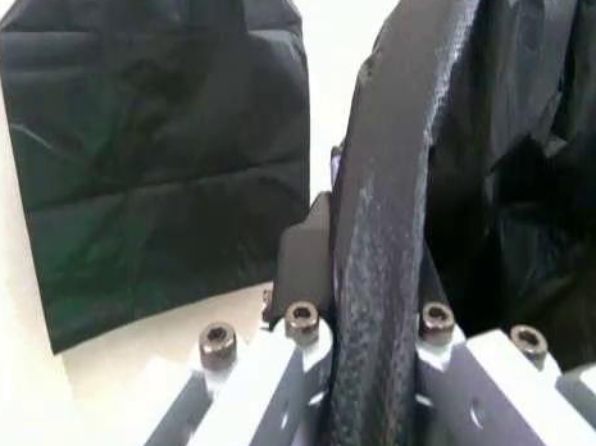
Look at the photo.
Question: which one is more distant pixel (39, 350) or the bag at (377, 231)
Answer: The farther one is pixel (39, 350).

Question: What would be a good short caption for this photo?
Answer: Robot gripper among black plastic sheets

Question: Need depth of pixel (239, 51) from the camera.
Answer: Maybe 44.5 centimetres.

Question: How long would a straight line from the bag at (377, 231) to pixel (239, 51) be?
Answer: About 38.6 centimetres.

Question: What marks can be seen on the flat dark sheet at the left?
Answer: It has a few faint, roughly horizontal creases running across it.

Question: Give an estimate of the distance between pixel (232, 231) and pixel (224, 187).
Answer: About 4.3 centimetres, straight-line.

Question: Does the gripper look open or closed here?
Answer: Its two sides are apart, with a dark strip running between them, so it doesn't look fully closed.

